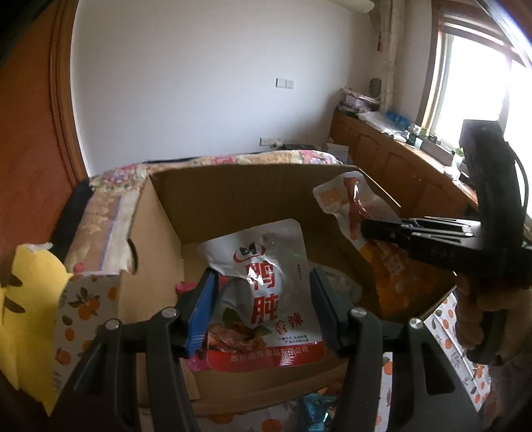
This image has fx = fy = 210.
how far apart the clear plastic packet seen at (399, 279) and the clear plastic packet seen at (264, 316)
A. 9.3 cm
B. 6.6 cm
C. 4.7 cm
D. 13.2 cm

D. 13.2 cm

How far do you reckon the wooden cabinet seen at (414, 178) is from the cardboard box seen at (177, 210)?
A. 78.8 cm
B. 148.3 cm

B. 148.3 cm

